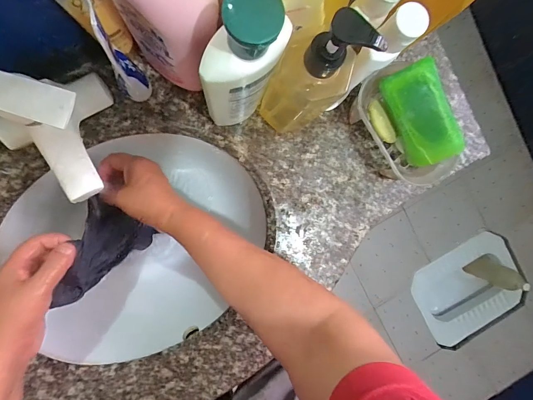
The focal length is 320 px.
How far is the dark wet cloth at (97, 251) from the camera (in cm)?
43.4
